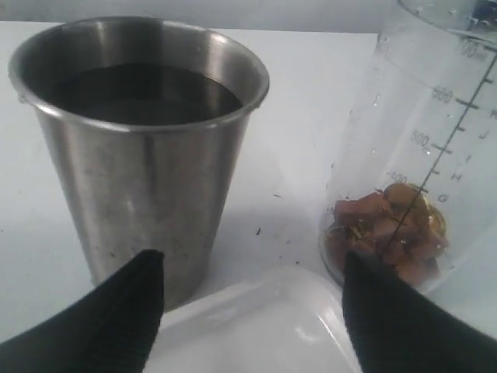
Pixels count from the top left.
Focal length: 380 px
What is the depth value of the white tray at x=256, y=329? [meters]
0.194 meters
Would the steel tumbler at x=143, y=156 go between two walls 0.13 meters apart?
Yes
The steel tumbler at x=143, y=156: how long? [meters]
0.104 meters
